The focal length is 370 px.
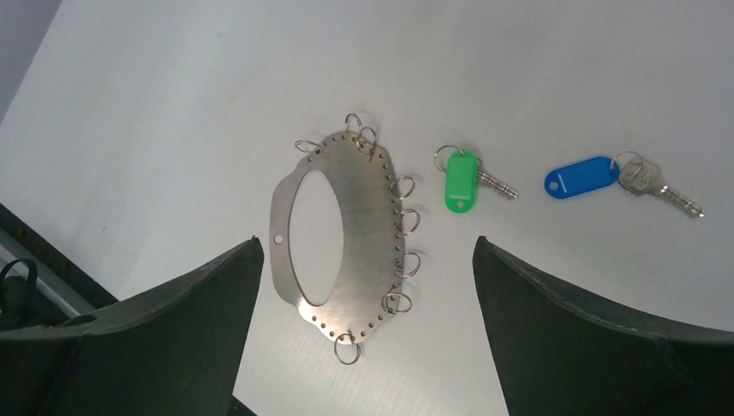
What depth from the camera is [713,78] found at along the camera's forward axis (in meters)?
0.250

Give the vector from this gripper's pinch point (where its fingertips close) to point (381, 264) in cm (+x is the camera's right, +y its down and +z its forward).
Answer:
(1.0, 2.8, 14.8)

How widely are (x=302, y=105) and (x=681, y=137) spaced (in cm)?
29.0

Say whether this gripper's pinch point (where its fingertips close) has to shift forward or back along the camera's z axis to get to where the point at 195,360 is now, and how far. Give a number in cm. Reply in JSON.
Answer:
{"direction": "back", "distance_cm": 5.8}

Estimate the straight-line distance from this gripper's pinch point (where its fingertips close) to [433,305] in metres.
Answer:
0.152

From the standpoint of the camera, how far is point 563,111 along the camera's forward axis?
274 mm

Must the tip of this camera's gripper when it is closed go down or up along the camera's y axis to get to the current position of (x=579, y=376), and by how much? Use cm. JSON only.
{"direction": "down", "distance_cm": 1.7}

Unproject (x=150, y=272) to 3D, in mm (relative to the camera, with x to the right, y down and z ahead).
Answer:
(-216, 63, 364)

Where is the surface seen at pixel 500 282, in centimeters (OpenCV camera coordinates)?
(4.2, 2.4, 11.9)

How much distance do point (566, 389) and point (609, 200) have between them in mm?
221

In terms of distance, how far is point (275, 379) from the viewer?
0.311 meters

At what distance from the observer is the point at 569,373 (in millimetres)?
79

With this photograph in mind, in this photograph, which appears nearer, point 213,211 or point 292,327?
point 292,327

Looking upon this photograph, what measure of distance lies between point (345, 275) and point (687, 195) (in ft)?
0.808

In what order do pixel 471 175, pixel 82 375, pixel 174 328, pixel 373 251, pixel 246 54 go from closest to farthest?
pixel 82 375 → pixel 174 328 → pixel 471 175 → pixel 373 251 → pixel 246 54

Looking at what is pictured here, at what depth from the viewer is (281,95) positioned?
34.7 centimetres

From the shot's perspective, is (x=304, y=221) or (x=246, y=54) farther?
(x=246, y=54)

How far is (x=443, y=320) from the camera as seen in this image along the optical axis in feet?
0.913

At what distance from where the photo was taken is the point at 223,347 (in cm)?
11.0

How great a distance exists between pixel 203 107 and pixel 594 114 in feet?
1.139

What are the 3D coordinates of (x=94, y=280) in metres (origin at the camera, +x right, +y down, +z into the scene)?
(-0.286, 0.075, 0.384)

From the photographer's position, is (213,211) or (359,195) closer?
(359,195)

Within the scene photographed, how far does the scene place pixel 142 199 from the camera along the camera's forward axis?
38.0cm

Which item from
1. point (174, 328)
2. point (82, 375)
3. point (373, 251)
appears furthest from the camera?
point (373, 251)

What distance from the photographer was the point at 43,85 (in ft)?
1.484

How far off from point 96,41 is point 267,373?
42.9cm

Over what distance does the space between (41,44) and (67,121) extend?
12.5 cm
